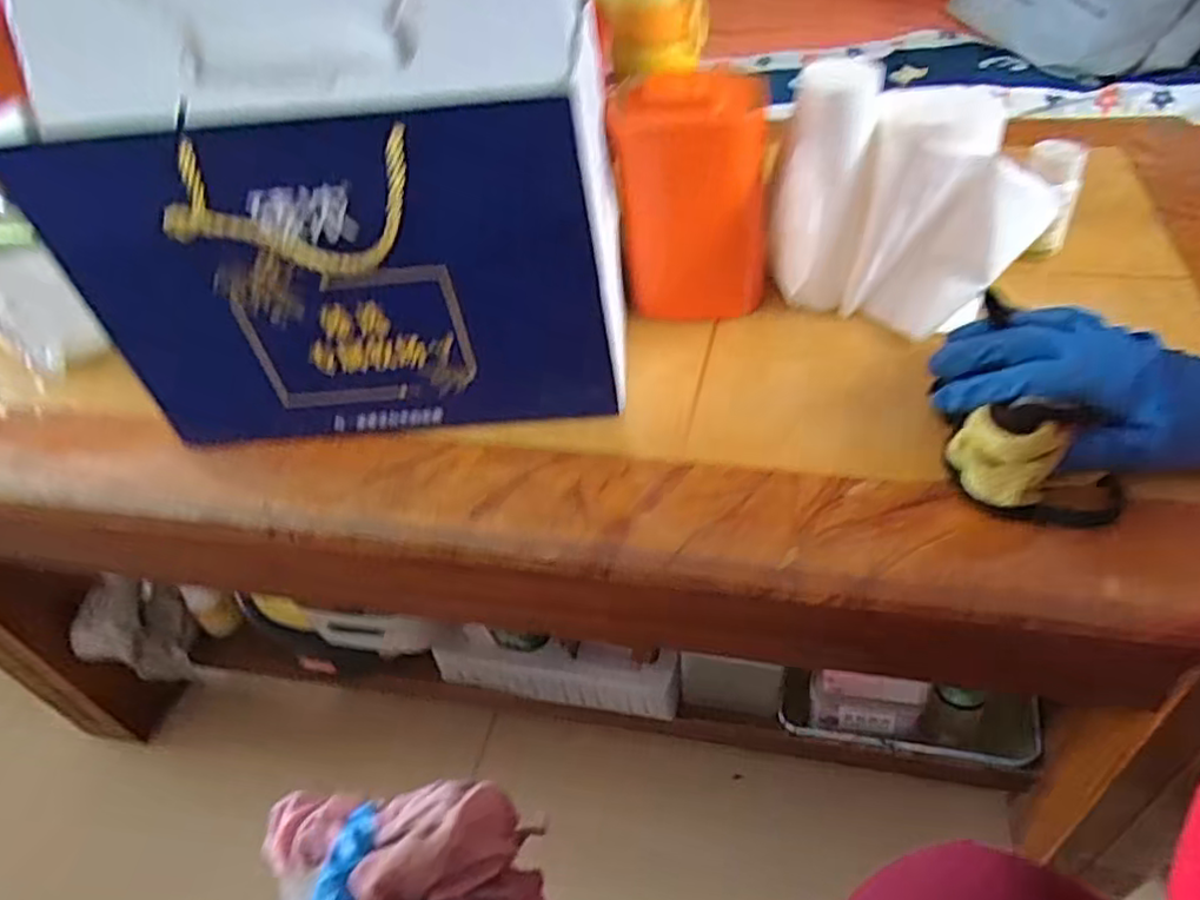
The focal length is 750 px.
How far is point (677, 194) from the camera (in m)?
0.50
